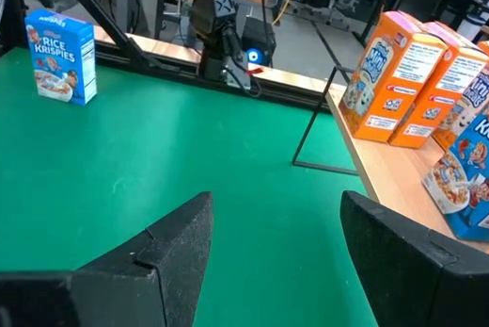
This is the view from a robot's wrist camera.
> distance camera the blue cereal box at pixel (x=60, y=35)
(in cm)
42.3 centimeters.
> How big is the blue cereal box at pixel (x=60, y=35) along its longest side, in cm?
12.9 centimeters.
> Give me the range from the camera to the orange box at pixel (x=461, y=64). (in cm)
29.5 centimeters.
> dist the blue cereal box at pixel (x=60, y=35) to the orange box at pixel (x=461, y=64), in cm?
49.5 centimeters.
